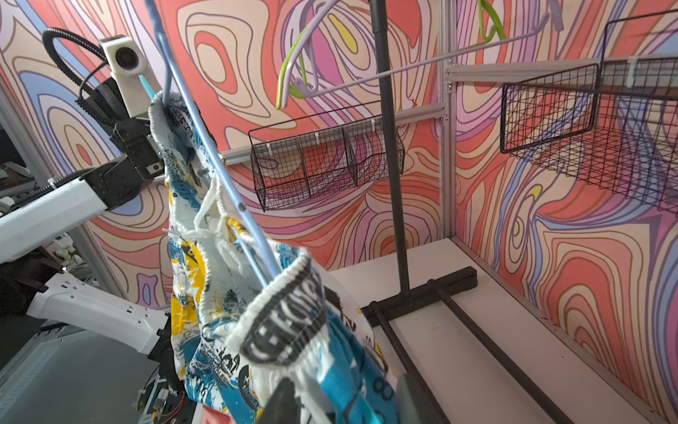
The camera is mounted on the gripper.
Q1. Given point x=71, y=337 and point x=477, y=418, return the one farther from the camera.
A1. Point x=71, y=337

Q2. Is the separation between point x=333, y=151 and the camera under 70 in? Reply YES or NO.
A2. YES

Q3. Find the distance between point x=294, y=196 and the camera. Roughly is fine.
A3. About 34 in

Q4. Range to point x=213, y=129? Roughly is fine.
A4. About 30 in

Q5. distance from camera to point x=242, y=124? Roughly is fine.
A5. About 30 in

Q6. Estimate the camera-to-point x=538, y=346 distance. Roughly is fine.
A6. About 22 in

